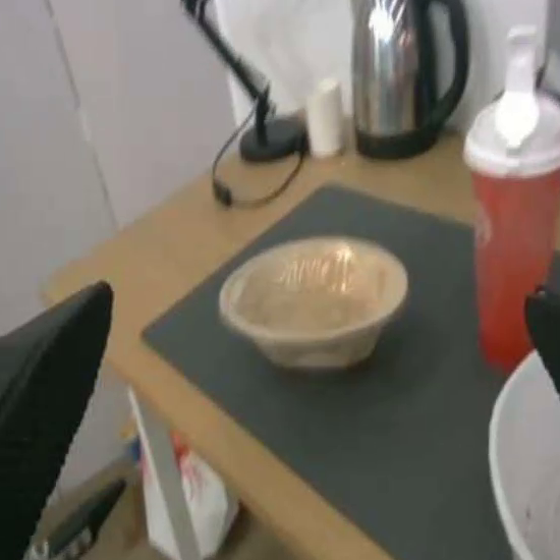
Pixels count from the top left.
Give me a length estimate for the shallow beige bowl at (315,296). I need it in mm. No need to be exact.
Answer:
205mm
closer to camera: the red drink cup at (519,228) or the shallow beige bowl at (315,296)?
Answer:
The red drink cup
Using depth, how far is the shallow beige bowl at (315,296) from the red drink cup at (519,228) (mm)? No need to be exact.
Answer:
241mm
